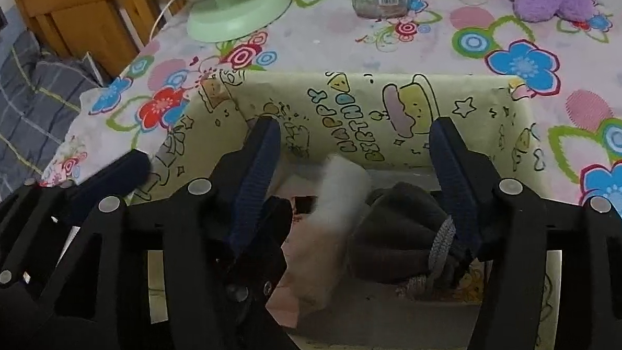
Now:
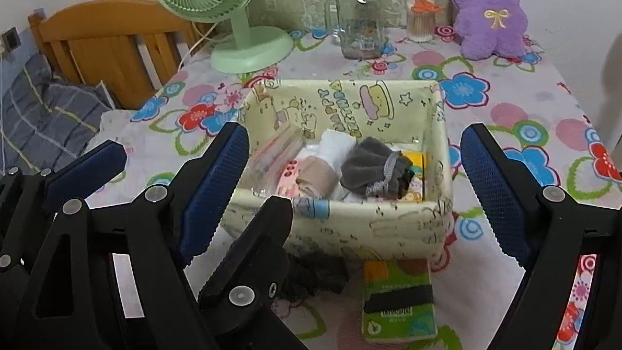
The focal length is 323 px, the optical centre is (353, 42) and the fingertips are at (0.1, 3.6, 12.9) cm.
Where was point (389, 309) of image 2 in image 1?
out of view
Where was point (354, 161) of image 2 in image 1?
[375, 238]
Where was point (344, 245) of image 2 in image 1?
out of view
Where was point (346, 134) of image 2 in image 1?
[358, 167]
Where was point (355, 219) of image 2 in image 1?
out of view
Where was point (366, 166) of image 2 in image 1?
[398, 248]
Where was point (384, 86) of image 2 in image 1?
[428, 85]
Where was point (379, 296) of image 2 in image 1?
out of view
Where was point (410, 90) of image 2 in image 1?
[473, 94]
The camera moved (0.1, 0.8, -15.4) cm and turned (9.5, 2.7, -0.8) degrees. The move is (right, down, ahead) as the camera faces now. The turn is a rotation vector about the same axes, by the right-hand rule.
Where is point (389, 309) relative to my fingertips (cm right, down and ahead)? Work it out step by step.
In image 1: out of view, so can't triangulate
Depth ≈ 17.7 cm
Right of the camera ≈ 2.6 cm
Down from the camera ≈ 19.8 cm
From the fingertips = (right, down, depth) − fingertips = (2.6, 19.8, 17.7) − (0.1, 3.6, 12.9) = (2.5, 16.2, 4.8) cm
If I closed now, would that point be between the fingertips? no
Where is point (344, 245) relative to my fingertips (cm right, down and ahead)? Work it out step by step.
In image 1: out of view, so can't triangulate
Depth ≈ 21.6 cm
Right of the camera ≈ -0.7 cm
Down from the camera ≈ 15.9 cm
From the fingertips = (right, down, depth) − fingertips = (-0.7, 15.9, 21.6) − (0.1, 3.6, 12.9) = (-0.8, 12.3, 8.7) cm
If I closed now, would that point be between the fingertips? no
